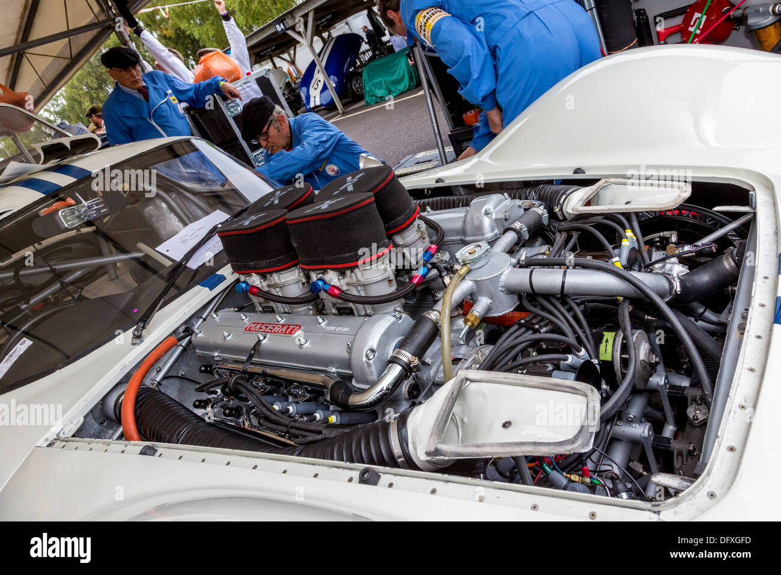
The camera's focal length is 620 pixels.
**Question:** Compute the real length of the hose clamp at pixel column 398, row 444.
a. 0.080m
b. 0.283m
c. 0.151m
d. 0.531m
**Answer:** a

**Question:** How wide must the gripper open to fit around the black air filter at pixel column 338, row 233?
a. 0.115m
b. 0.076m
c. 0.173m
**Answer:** c

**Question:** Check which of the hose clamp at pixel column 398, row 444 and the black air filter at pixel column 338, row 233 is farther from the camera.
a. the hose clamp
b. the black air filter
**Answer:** b

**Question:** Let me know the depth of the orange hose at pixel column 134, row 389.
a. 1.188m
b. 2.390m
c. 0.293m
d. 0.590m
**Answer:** a

